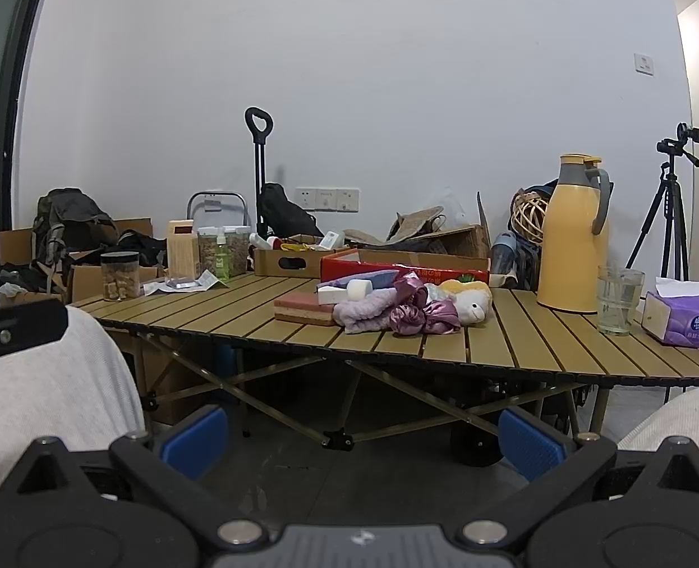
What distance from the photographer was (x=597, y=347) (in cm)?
53.2

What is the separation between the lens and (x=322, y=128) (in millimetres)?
1586

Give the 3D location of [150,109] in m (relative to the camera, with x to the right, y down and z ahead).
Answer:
(-0.959, -0.851, 1.727)

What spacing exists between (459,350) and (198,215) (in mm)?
1531

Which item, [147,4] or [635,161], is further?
[147,4]

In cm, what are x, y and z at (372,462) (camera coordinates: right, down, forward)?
(6.3, 49.7, 109.0)

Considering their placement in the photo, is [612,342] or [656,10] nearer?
[612,342]

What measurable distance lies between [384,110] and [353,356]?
1266mm

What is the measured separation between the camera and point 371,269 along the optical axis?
2.647 ft

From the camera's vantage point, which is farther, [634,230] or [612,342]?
[634,230]

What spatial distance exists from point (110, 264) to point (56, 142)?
5.183ft

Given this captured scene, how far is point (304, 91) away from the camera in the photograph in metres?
1.575

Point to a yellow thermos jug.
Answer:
[574,235]

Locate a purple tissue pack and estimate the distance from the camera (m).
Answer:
(686, 322), 0.505 m

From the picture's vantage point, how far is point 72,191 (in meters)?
1.682

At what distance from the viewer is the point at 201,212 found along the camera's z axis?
1.753m

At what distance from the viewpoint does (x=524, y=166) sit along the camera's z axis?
1.427 m

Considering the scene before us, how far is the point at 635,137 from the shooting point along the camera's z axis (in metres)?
1.292

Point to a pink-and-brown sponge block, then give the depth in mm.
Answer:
[305, 308], 626 mm

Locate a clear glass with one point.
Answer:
(619, 299)

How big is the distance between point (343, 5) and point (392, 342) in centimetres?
156.4

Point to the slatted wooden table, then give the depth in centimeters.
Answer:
[532,350], 52.1 centimeters
